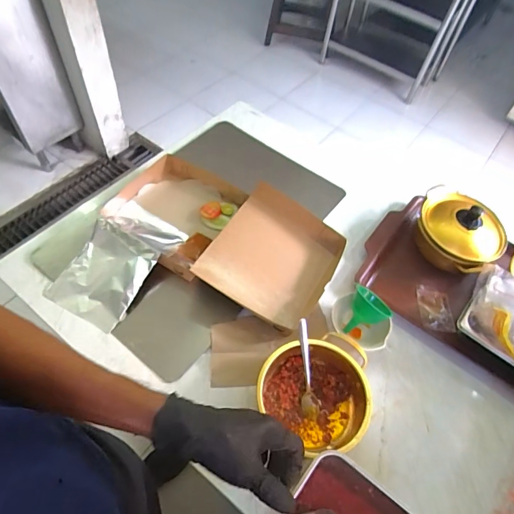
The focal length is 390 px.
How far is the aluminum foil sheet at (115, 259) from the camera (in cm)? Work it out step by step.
Endpoints: (152, 215), (78, 316)
Actual size ≈ 24.4 cm
Size in the image = √((152 - 78)² + (316 - 215)²) = 125 px
Depth = focal length × actual size / size in the image = 390 × 24.4 / 125 = 76.1 cm
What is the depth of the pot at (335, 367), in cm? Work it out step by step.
Endpoints: (312, 339), (312, 458)
Actual size ≈ 19.4 cm
Size in the image = 458 - 339 = 119 px
Depth = focal length × actual size / size in the image = 390 × 19.4 / 119 = 63.6 cm
